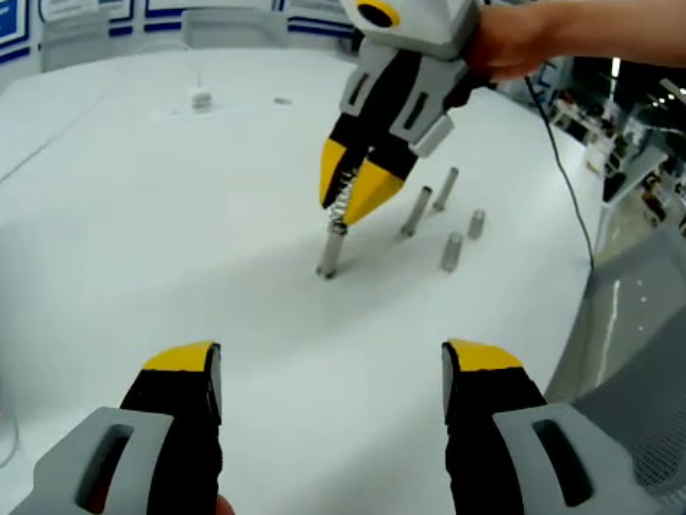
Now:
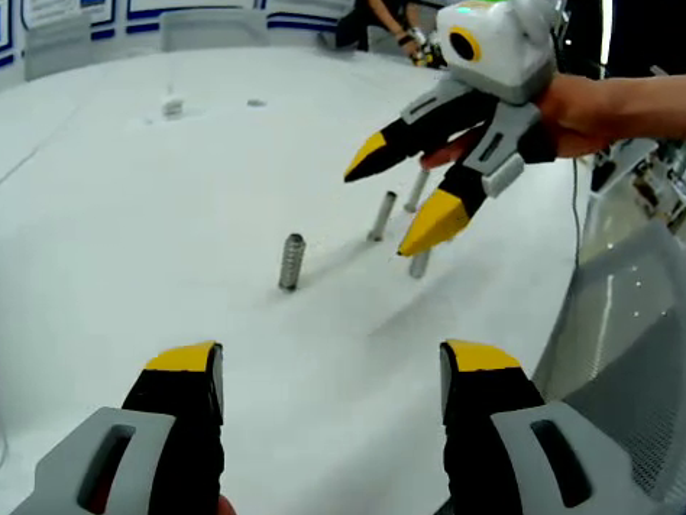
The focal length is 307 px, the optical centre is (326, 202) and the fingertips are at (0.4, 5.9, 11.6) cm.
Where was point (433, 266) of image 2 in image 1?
[458, 264]
